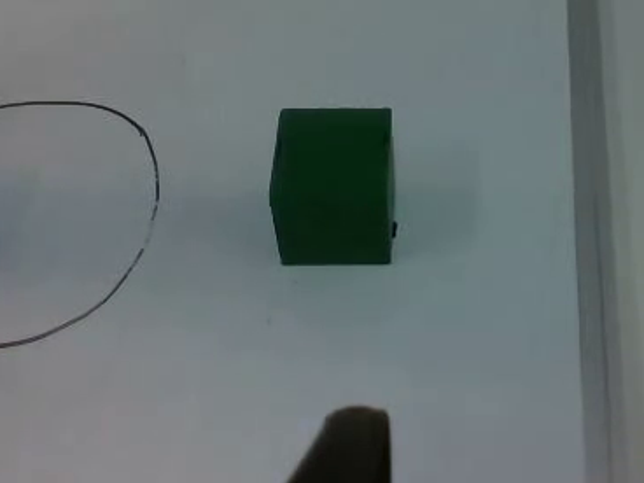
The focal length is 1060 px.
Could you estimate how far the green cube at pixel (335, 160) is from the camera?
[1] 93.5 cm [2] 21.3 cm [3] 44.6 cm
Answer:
[3] 44.6 cm
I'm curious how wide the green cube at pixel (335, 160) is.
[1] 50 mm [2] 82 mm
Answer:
[1] 50 mm
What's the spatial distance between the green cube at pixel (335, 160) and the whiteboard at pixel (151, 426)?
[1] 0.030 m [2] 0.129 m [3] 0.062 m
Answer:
[2] 0.129 m
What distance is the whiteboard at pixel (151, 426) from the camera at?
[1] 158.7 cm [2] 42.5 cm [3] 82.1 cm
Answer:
[2] 42.5 cm
